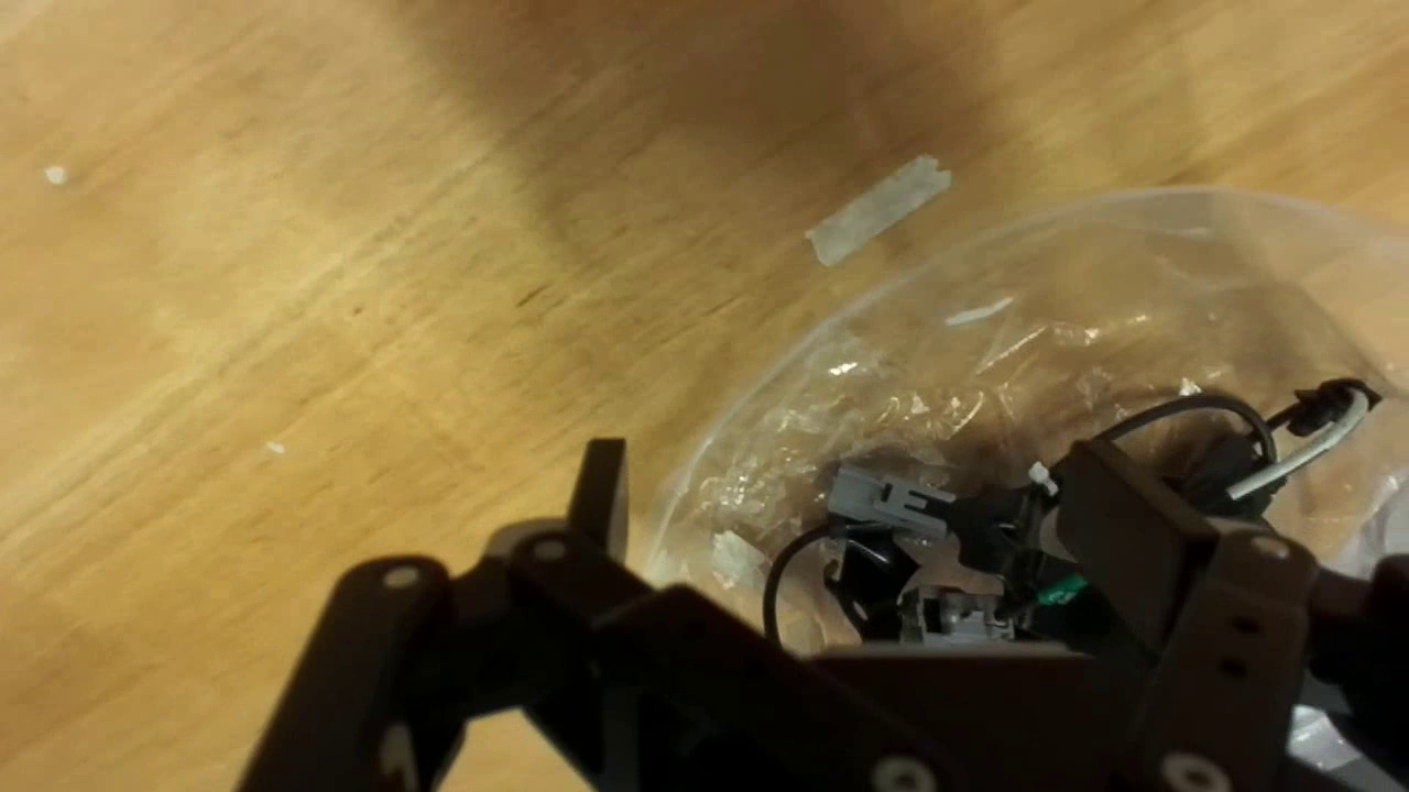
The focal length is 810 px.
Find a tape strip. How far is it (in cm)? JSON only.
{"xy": [917, 183], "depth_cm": 22.7}
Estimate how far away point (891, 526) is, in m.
0.272
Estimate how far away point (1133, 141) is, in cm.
22.7
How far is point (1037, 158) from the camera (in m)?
0.227
